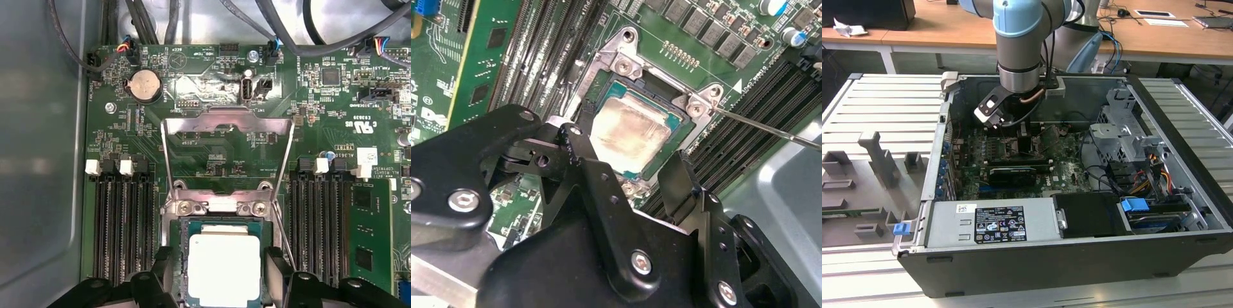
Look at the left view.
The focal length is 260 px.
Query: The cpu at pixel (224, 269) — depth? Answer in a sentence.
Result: The z-distance from the camera to the cpu at pixel (224, 269) is 15.0 centimetres.
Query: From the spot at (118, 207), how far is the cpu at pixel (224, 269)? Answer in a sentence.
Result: Measured in 3D, the distance from the spot at (118, 207) to the cpu at pixel (224, 269) is 7.5 centimetres.
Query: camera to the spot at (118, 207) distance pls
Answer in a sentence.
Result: The spot at (118, 207) appears at a camera distance of 16.1 centimetres.
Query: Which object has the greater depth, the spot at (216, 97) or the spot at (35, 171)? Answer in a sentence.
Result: From the camera's viewpoint, the farther of the spot at (216, 97) and the spot at (35, 171) is the spot at (216, 97).
